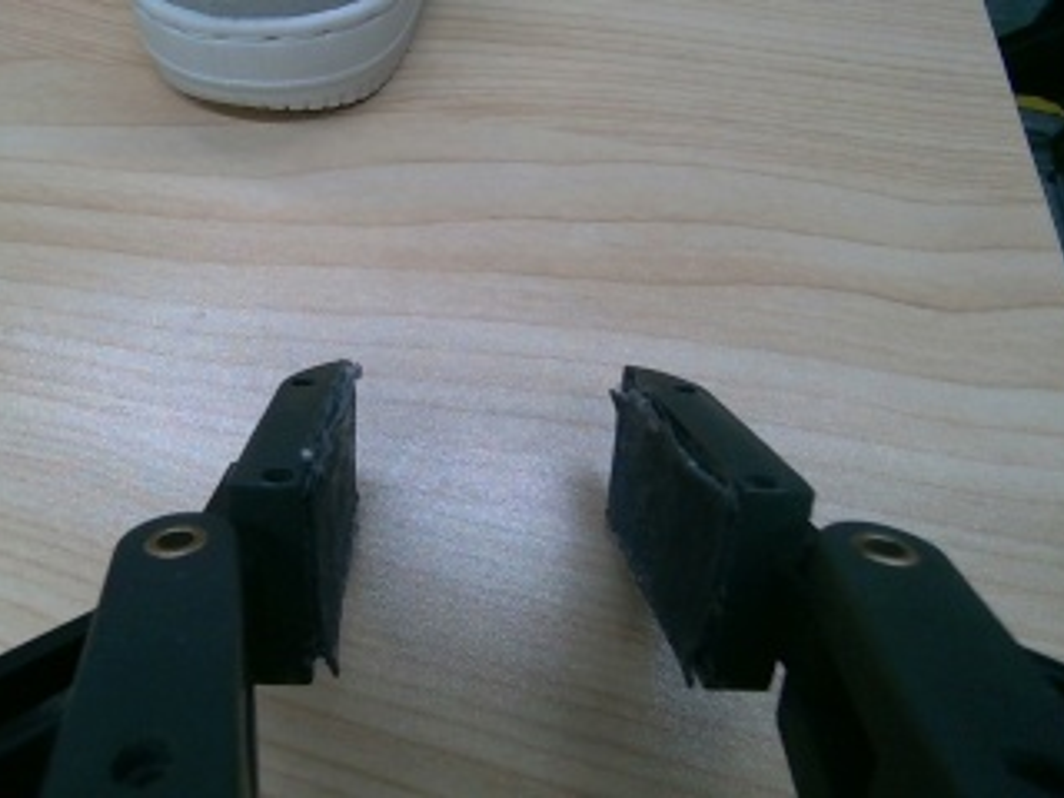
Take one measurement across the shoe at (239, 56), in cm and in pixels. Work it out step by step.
True size ≈ 5.2 cm
Edges: (151, 56), (403, 56)
Apparent size = 403 - 151 = 252 px
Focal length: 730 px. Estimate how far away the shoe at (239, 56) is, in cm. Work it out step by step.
Depth = focal length · true size / apparent size = 730 · 5.2 / 252 = 15.1 cm
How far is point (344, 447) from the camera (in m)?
0.088
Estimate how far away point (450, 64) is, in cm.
16.3
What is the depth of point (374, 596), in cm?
10.3
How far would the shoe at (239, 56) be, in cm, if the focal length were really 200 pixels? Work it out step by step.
Depth = focal length · true size / apparent size = 200 · 5.2 / 252 = 4.1 cm
